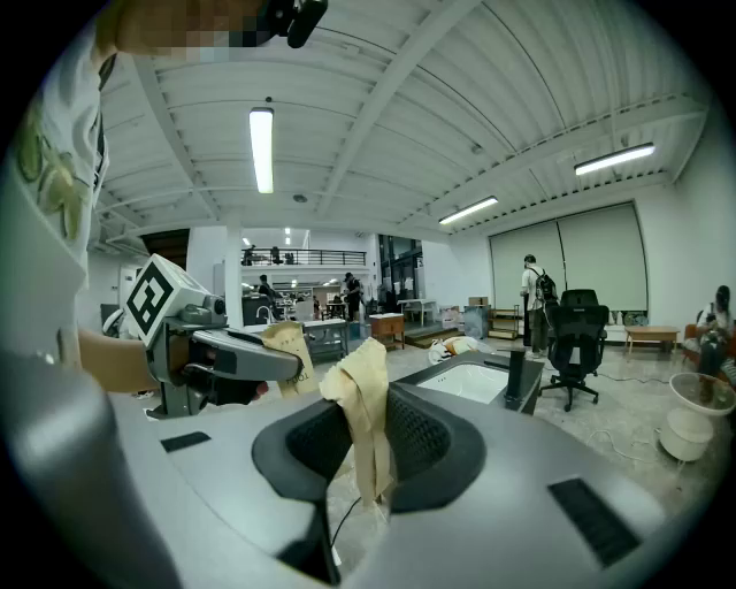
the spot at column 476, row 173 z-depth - 7.1 feet
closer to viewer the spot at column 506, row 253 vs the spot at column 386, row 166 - the spot at column 386, row 166
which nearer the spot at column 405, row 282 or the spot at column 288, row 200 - the spot at column 288, row 200
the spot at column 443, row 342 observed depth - 8.1 feet
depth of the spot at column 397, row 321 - 12.7 feet
